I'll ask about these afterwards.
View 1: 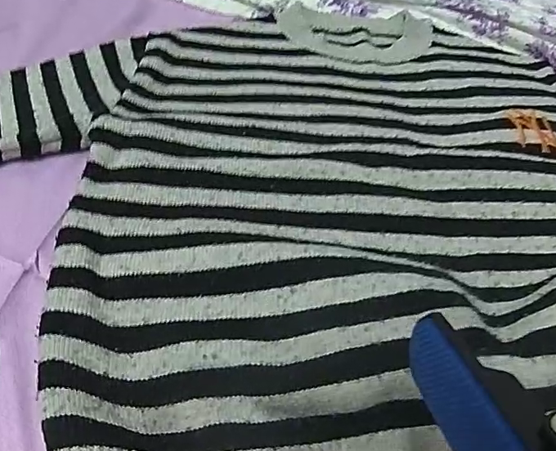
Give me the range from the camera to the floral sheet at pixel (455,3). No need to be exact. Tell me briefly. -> That's 20in.
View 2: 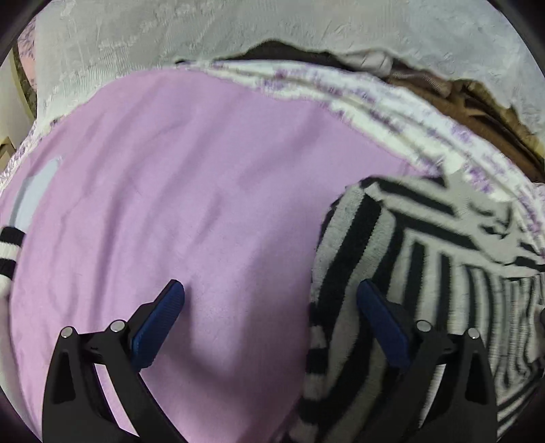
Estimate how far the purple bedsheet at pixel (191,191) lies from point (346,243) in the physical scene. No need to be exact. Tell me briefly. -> Around 5in.
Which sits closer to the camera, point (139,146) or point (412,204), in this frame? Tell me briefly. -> point (412,204)
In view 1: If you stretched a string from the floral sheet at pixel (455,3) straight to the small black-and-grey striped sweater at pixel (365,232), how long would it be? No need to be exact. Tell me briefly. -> Approximately 14in.
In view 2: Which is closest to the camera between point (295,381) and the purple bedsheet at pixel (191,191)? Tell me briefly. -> I'd say point (295,381).
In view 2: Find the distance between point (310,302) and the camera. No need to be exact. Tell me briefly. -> I'd say 4in.
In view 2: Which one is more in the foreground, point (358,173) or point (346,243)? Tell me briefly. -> Point (346,243), it seems.
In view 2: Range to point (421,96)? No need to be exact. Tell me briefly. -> It's 11in away.
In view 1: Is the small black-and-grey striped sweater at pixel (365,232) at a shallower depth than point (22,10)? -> Yep.
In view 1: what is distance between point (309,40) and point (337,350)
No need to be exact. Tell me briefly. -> They're about 14in apart.
